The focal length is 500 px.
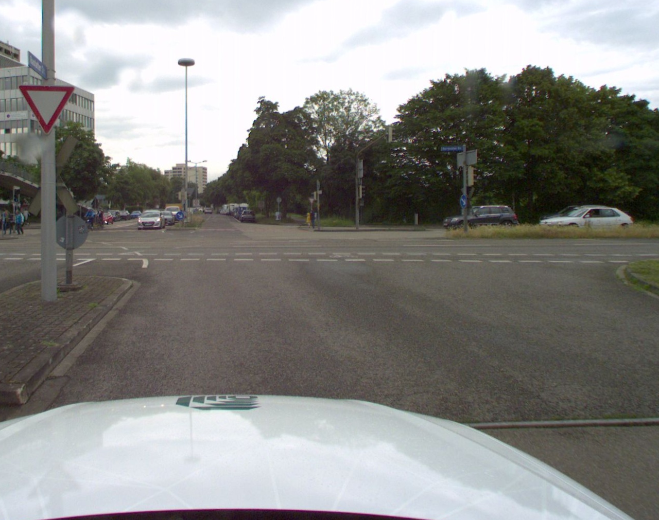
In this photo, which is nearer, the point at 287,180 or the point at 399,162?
the point at 399,162

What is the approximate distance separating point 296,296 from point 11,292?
471 cm

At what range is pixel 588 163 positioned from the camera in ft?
160

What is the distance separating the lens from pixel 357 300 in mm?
7967

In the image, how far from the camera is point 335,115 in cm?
5537

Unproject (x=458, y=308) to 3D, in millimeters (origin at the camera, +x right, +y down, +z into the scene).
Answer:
(1672, 629, 7720)

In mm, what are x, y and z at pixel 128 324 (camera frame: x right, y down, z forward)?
(-2573, 835, 6074)

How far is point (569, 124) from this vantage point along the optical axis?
154 feet

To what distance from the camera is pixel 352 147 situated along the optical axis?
177 ft

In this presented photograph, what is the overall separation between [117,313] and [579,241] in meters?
19.5

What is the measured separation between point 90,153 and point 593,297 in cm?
3753

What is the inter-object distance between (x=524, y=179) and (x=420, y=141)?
1006cm

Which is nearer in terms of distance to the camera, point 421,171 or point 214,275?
point 214,275

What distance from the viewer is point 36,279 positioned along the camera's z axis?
8909 millimetres

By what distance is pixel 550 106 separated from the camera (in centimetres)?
4621

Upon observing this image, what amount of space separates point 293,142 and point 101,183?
23793mm

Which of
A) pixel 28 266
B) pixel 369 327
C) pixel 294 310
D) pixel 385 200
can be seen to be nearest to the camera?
pixel 369 327

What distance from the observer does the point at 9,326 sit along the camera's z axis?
5382mm

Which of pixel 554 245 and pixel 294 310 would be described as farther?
pixel 554 245

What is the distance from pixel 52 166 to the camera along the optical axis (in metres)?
36.2

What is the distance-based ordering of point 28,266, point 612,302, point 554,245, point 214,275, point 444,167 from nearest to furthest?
point 612,302
point 214,275
point 28,266
point 554,245
point 444,167

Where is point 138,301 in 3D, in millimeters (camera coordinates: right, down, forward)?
(-2959, 662, 7361)

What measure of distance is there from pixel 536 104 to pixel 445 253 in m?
36.9
